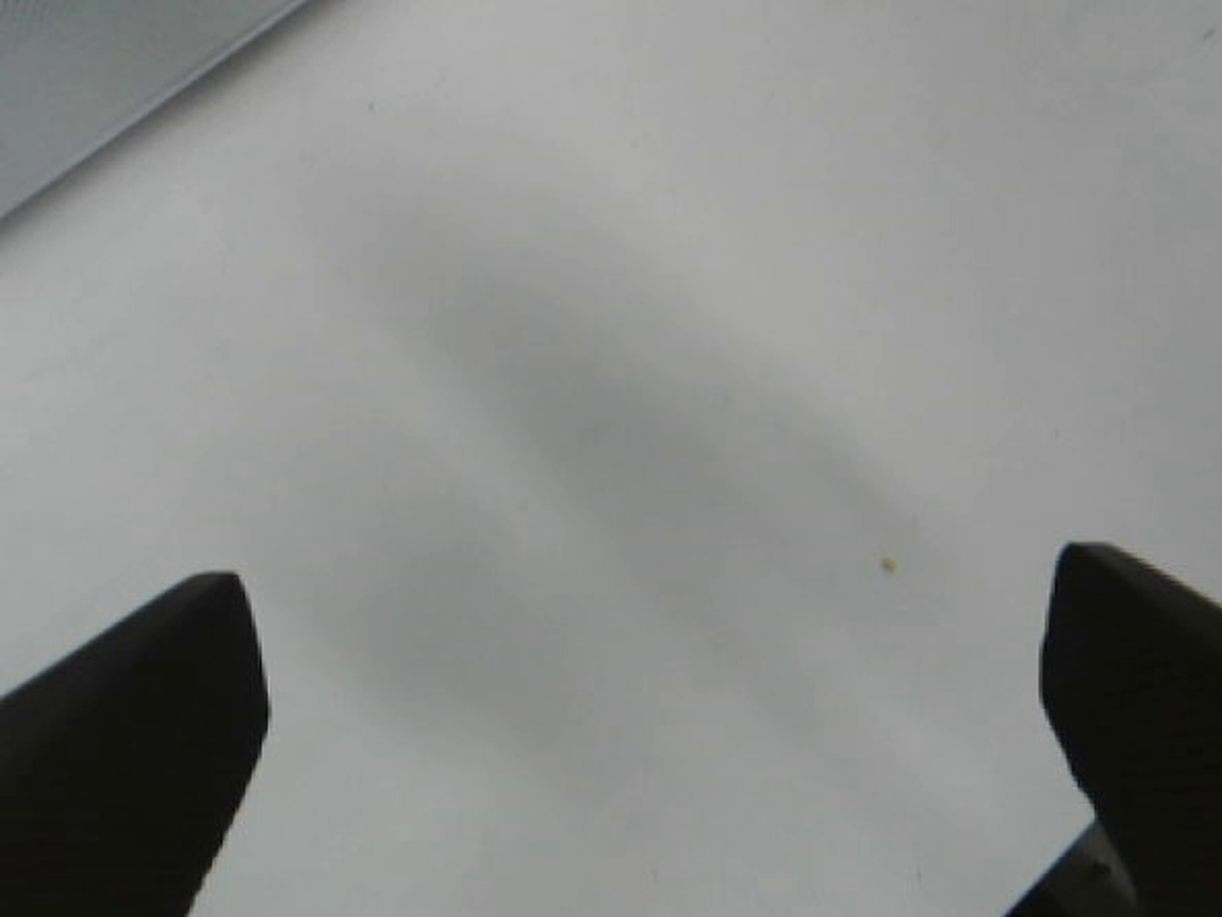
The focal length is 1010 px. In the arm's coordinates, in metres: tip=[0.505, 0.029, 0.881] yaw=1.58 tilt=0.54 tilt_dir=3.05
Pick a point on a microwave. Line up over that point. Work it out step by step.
Microwave: pixel (93, 73)
Spot straight below the gripper: (606, 665)
Error right in the image ~ -0.149 m
Error up in the image ~ 0.163 m
Image right, in the arm's axes = (cos(yaw), sin(yaw)) = (cos(1.58), sin(1.58)) = (-0.009, 1.000)
Image up, in the arm's axes = (-sin(yaw), cos(yaw)) = (-1.000, -0.009)
Move = error right * image right + error up * image up = -0.149 * (-0.009, 1.000) + 0.163 * (-1.000, -0.009) = (-0.162, -0.150) m
New position = tip + move = (0.505, 0.029) + (-0.162, -0.150) = (0.343, -0.121) m
Distance to move = sqrt((-0.162)**2 + (-0.150)**2) = 0.221 m
Lined up already (within 0.02 m)? 0.221 >= 0.02, so no
